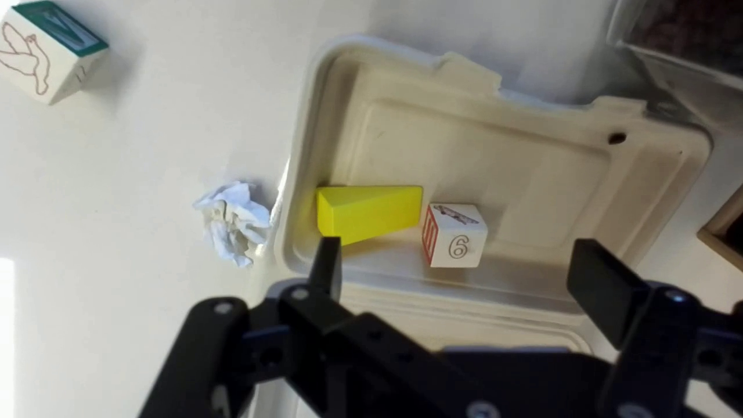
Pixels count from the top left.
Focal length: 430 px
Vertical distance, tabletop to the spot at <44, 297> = 0.0cm
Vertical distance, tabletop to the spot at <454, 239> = 3.6cm
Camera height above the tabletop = 23.4cm
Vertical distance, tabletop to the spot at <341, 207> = 2.8cm
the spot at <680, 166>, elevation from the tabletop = 2.7cm
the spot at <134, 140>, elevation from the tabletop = 0.0cm
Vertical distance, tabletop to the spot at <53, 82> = 2.9cm
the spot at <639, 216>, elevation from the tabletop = 2.3cm
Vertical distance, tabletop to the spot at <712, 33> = 8.4cm
